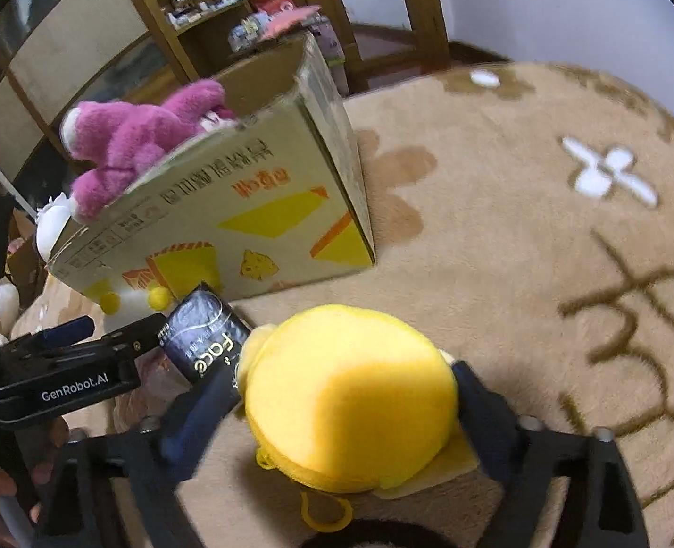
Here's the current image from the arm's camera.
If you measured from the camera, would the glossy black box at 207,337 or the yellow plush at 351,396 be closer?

The yellow plush.

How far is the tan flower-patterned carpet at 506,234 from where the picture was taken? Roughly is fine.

~149 mm.

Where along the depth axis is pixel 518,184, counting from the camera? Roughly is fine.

~164 mm.

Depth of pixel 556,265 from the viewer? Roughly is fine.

~128 mm.

